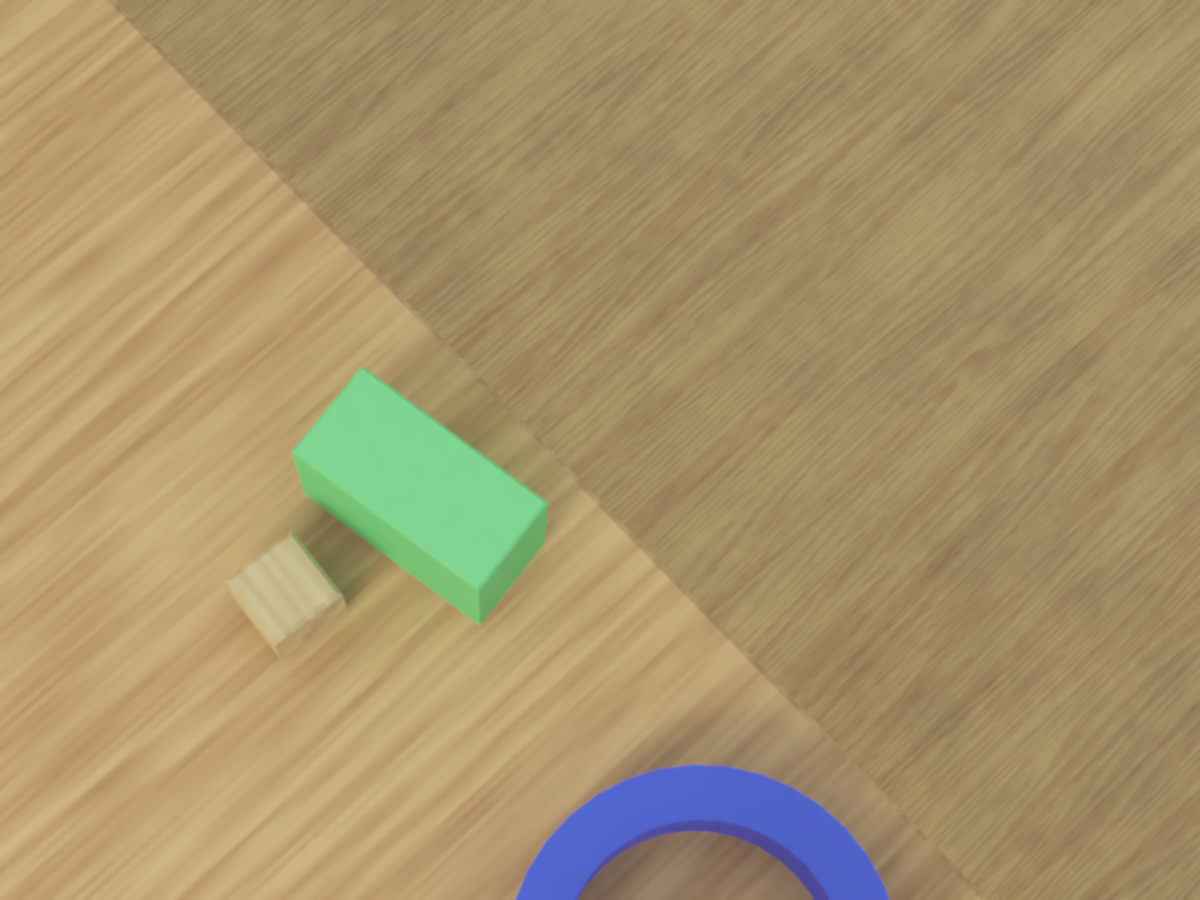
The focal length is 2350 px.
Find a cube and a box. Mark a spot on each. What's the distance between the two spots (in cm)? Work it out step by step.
Cube: at (286, 595), depth ≈ 64.8 cm
Box: at (421, 495), depth ≈ 63.4 cm
Gap in the image plane ≈ 4.7 cm
Depth gap = 64.8 - 63.4 = 1.4 cm
Distance = sqrt(gap in the image plane^2 + depth gap^2) = sqrt(4.7^2 + 1.4^2) = 4.9 cm
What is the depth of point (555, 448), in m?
1.342
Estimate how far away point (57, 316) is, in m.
0.692
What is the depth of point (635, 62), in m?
1.411
